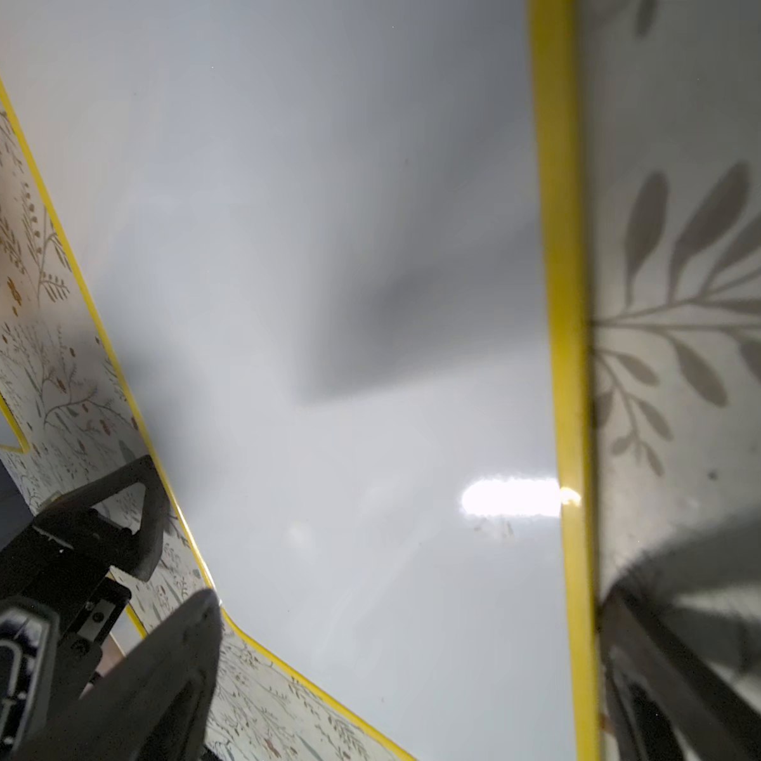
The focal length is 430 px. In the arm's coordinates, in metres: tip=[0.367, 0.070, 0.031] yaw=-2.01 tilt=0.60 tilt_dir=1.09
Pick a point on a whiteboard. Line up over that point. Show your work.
Whiteboard: at (350, 262)
Going straight down, the gripper lands at: (469, 543)
Error right in the picture ≈ -0.034 m
Error up in the picture ≈ 0.066 m
Picture right, in the arm's axes = (cos(yaw), sin(yaw)) = (cos(-2.01), sin(-2.01)) = (-0.425, -0.905)
Picture up, in the arm's axes = (-sin(yaw), cos(yaw)) = (0.905, -0.425)
Move = error right * picture right + error up * picture up = -0.034 * (-0.425, -0.905) + 0.066 * (0.905, -0.425) = (0.074, 0.003) m
New position = tip + move = (0.367, 0.070) + (0.074, 0.003) = (0.441, 0.073) m
Distance to move = sqrt(0.074^2 + 0.003^2) = 0.074 m
Already lined up (within 0.02 m)? 0.074 >= 0.02, so no
